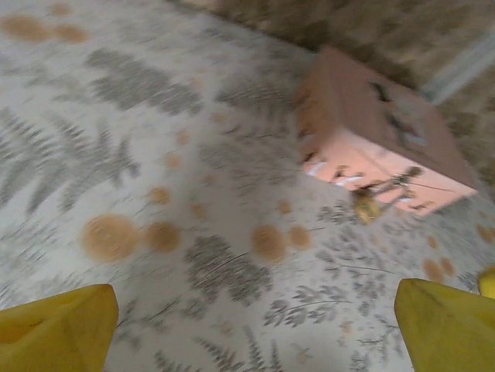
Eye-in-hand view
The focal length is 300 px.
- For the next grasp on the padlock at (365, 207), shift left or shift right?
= right
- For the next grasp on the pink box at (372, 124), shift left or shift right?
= right
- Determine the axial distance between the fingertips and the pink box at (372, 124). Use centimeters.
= 28.9
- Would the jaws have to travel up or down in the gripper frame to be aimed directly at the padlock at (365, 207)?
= down
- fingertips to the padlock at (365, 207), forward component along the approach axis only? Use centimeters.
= 26.4
